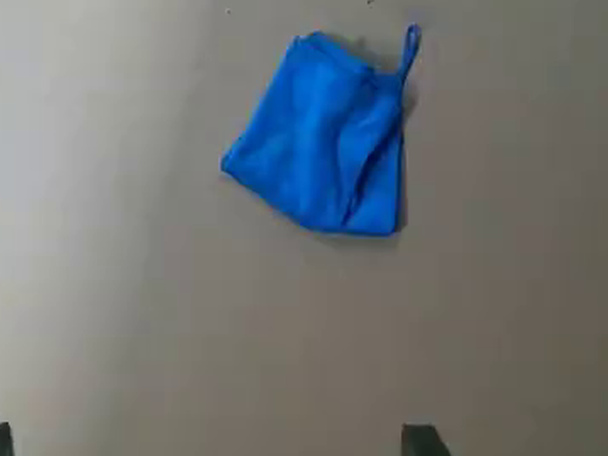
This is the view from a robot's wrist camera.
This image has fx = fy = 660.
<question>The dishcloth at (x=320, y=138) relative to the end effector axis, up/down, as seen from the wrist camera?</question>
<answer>2.4 inches up.</answer>
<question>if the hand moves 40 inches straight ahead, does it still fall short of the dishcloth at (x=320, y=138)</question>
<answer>No.</answer>
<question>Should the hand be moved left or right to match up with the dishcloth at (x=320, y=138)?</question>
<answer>Right.</answer>
